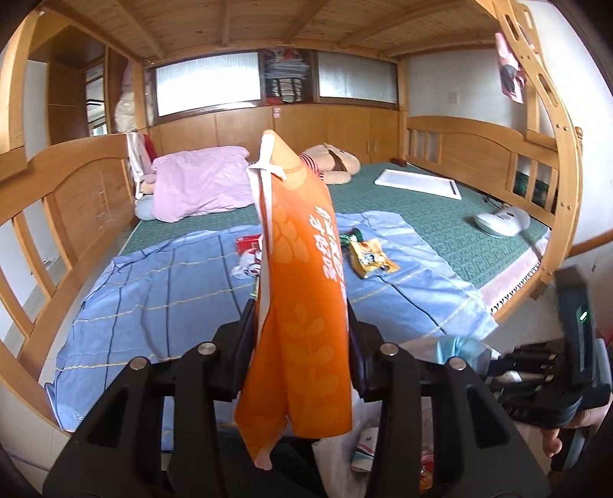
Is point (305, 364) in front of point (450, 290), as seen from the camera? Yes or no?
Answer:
yes
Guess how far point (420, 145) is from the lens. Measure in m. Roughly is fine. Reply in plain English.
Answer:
Seen from the camera, point (420, 145) lies at a depth of 1.6 meters.
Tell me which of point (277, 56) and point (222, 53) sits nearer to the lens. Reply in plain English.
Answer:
Of point (277, 56) and point (222, 53), the camera is closer to point (222, 53).
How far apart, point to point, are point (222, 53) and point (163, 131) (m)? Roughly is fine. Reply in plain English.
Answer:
The 3D distance between point (222, 53) and point (163, 131) comes to 0.7 meters.
